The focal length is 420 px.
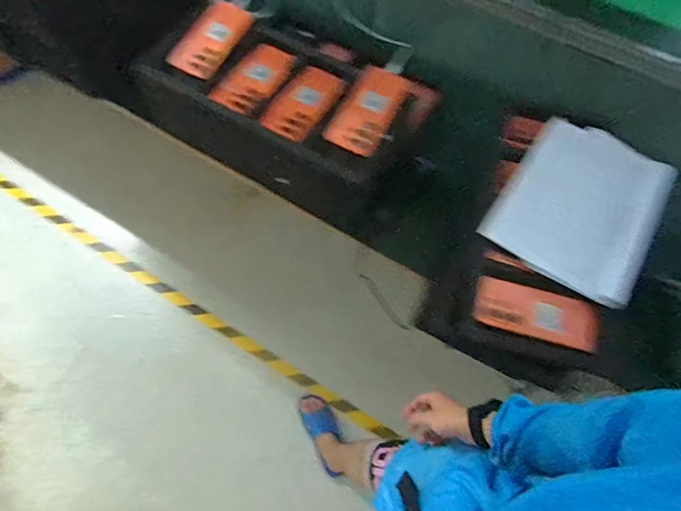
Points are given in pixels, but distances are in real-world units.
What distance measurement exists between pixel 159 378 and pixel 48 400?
330 millimetres

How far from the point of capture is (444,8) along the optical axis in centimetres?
119.9

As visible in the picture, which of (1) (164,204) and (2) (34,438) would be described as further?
(1) (164,204)

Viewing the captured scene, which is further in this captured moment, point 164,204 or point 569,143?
point 164,204

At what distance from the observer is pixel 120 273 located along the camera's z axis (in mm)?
1535

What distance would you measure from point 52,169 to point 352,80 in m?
1.441

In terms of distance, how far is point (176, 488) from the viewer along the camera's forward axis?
1.299 meters

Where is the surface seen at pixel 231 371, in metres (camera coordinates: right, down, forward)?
(-0.363, 0.386, 1.407)

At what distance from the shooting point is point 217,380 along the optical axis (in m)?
1.410

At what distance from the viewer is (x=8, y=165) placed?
165.2 cm

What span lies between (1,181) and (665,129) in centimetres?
221.4

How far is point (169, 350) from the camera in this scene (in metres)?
1.449

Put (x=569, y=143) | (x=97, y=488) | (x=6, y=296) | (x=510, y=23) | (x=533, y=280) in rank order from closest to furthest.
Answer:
(x=533, y=280) < (x=569, y=143) < (x=510, y=23) < (x=97, y=488) < (x=6, y=296)

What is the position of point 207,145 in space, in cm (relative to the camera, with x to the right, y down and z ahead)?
(-28.3, -23.3, 88.9)

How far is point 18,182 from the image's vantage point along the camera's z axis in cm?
163.8

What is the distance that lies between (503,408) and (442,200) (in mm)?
348

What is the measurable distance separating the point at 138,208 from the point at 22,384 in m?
0.676

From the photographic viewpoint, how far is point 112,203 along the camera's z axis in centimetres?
158.5

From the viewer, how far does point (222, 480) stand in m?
1.307

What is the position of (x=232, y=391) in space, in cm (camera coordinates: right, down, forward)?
(-35.8, 44.9, 139.4)

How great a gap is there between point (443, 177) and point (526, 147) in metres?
0.153

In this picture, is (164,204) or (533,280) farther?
(164,204)

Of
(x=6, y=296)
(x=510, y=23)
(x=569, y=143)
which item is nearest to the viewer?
(x=569, y=143)
